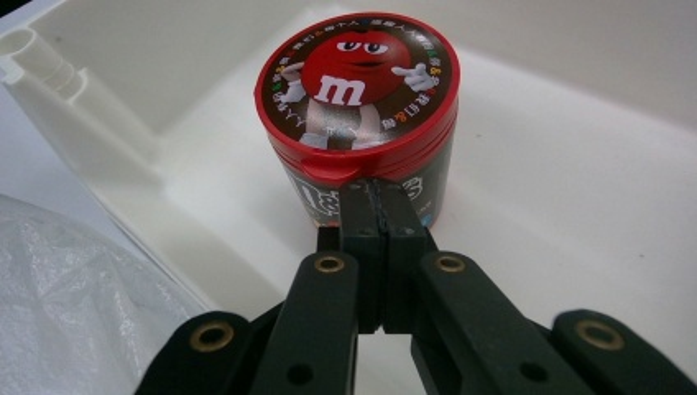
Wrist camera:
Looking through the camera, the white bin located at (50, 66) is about 148 millimetres away.
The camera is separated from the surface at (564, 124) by 182 millimetres.
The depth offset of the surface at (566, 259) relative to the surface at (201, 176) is -48 millimetres.
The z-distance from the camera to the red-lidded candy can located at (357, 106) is 101 millimetres.
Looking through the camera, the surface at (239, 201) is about 185 millimetres away.
